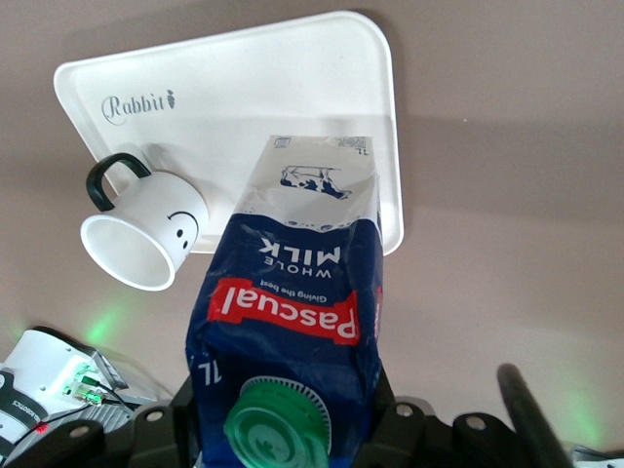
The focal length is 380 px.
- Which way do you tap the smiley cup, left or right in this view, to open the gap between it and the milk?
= left
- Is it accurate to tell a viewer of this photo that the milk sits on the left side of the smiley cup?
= no
